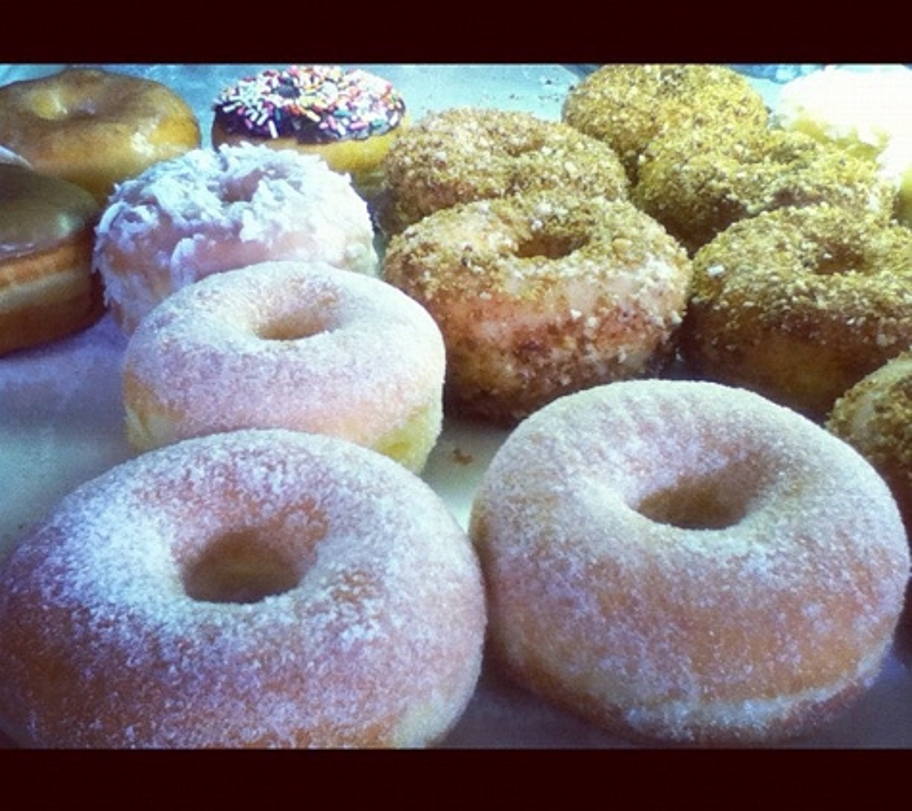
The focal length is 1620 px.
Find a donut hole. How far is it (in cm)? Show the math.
Pixel: (240, 569)
Opposite edges: (185, 575), (296, 565)
Size in pixels = sqrt((296 - 185)^2 + (575 - 565)^2) = 111 px
Actual size: about 2.2 cm
Depth = focal length * actual size / size in pixels = 1620 * 2.2 / 111 = 32.1 cm
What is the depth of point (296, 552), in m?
0.31
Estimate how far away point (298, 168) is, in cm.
42.7
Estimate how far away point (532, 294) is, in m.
0.39
